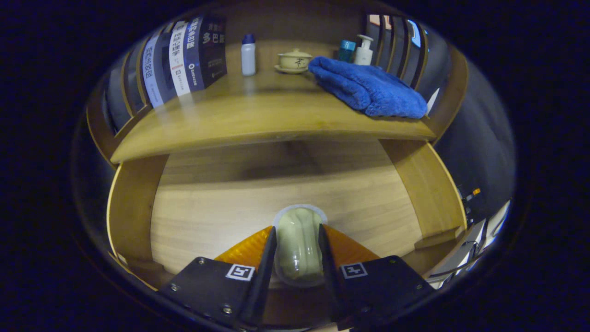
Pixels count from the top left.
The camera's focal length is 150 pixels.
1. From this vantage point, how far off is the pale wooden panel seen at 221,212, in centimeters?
19.0
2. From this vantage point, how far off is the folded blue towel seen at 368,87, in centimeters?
13.5
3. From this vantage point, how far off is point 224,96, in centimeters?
17.9
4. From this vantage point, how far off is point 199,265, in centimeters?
5.5
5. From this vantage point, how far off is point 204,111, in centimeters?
15.1
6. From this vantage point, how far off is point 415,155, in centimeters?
21.2
